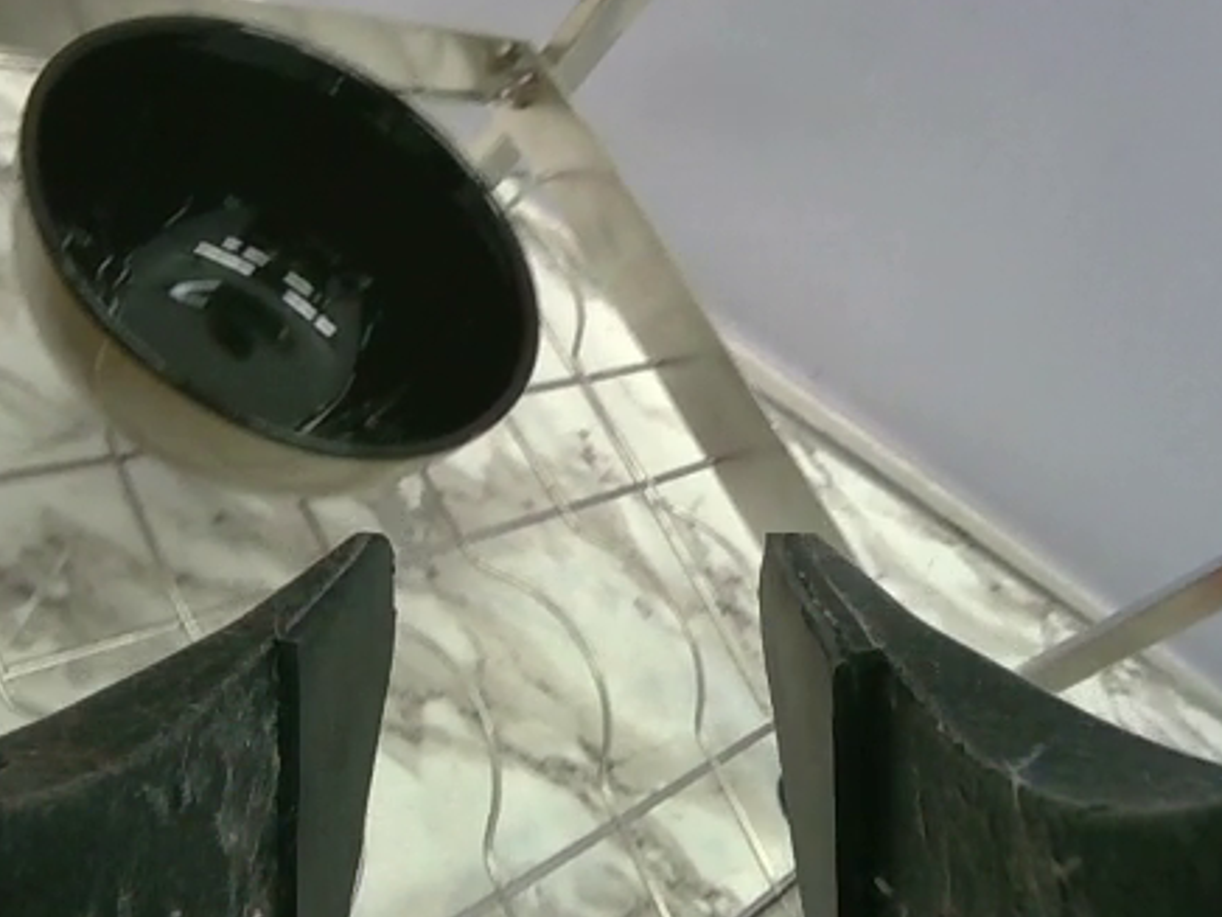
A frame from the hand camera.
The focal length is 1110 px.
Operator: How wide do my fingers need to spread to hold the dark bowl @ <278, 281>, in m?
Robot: 0.107 meters
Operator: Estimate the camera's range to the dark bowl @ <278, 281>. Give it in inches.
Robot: 10.4 inches
